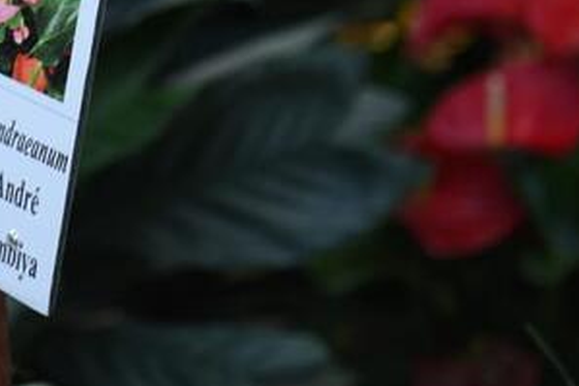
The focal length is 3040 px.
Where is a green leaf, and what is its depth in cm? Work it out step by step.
Pixel: (250, 175)
Endpoints: (72, 229), (409, 160)
Apparent span = √((409 − 72)² + (229 − 160)²) = 344 px
Physical span ≈ 16.1 cm
Distance = focal length × physical span ÷ apparent span = 3040 × 16.1 ÷ 344 = 142.3 cm
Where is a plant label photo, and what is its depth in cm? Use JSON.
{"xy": [2, 86], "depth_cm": 104.7}
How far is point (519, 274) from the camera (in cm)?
151.4
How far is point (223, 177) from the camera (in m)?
1.428
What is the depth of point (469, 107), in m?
1.444
